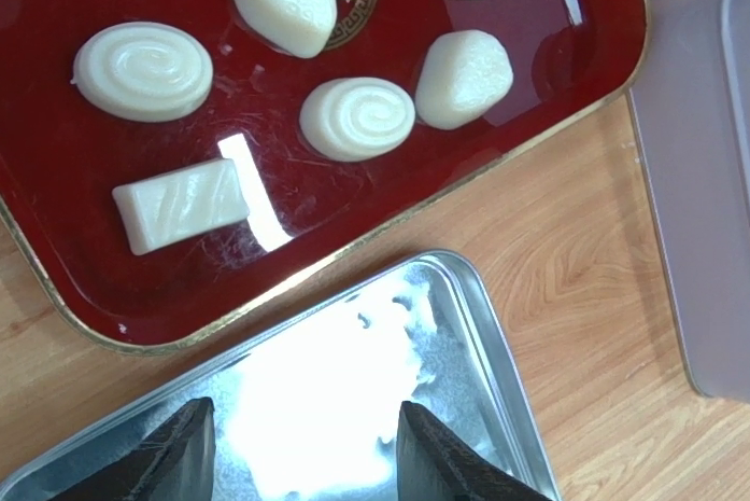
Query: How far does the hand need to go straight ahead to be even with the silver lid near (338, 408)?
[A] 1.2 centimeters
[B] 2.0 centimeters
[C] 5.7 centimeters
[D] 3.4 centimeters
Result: [C] 5.7 centimeters
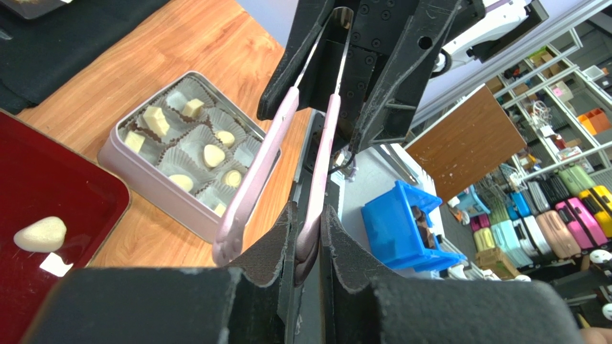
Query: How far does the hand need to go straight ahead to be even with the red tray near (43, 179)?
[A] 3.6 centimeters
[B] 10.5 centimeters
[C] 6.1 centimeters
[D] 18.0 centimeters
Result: [B] 10.5 centimeters
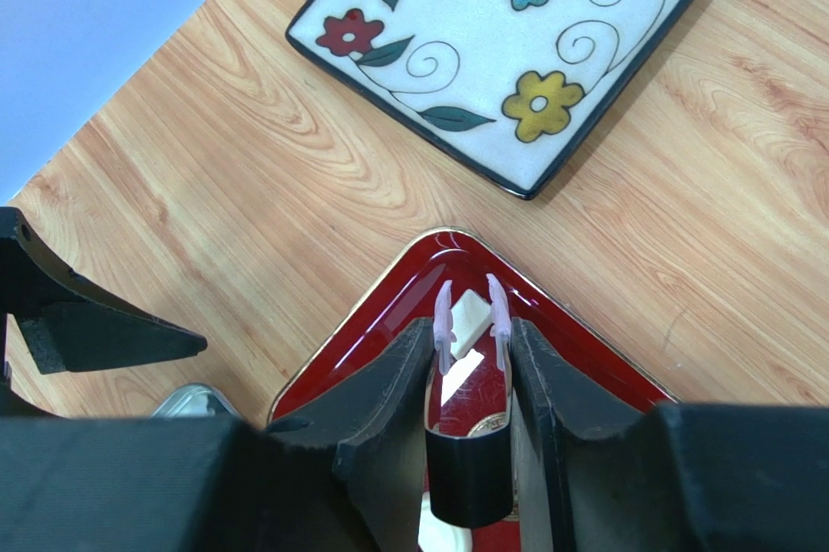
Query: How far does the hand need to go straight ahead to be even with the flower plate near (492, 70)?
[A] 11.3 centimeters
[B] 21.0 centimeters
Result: [B] 21.0 centimeters
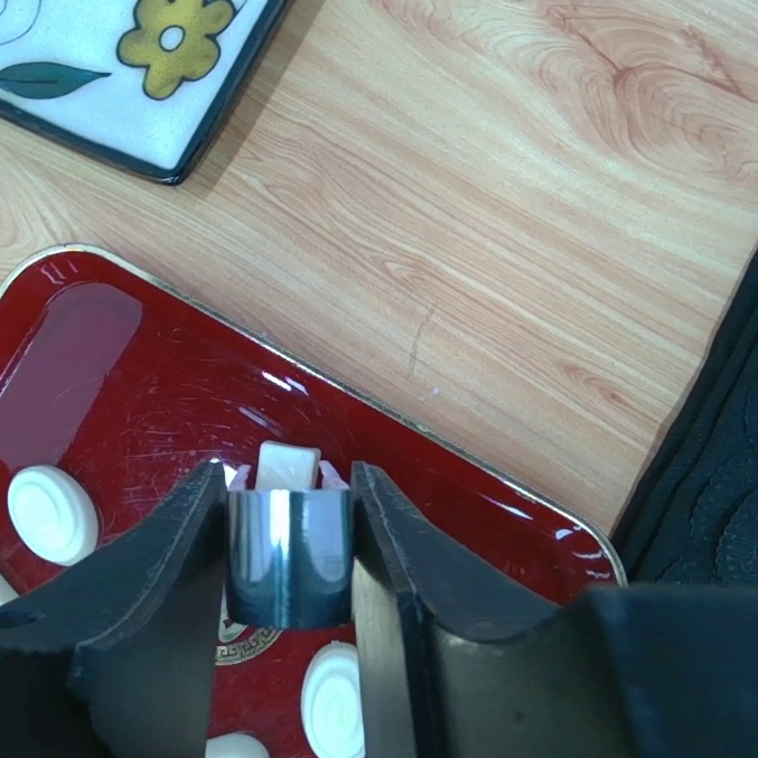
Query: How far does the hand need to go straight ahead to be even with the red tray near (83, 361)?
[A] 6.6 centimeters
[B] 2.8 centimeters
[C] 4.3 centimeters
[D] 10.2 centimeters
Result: [D] 10.2 centimeters
